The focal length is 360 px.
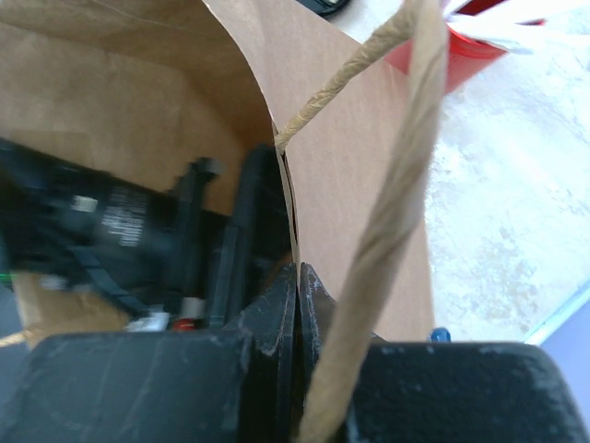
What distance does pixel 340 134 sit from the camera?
0.194 meters

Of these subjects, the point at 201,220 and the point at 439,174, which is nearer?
the point at 201,220

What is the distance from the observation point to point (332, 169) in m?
0.184

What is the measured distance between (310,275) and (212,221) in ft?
0.303

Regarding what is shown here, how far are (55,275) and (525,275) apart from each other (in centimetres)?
48.3

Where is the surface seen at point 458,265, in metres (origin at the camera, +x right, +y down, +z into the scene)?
(0.193, 0.047, 0.447)

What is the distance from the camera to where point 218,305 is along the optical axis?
0.523ft

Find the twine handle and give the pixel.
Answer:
(392,213)

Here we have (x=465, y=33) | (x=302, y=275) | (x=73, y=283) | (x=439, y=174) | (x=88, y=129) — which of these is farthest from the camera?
(x=439, y=174)

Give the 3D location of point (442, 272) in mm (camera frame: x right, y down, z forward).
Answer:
(174, 56, 448)

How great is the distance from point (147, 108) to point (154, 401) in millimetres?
224

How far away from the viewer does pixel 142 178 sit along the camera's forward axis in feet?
0.721

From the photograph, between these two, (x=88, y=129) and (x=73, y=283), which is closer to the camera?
(x=73, y=283)

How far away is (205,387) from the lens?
31mm

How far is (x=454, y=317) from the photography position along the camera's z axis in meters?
0.454

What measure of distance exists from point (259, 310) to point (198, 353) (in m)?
0.061

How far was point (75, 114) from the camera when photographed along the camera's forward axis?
0.190 m

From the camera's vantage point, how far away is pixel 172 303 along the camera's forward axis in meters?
0.168
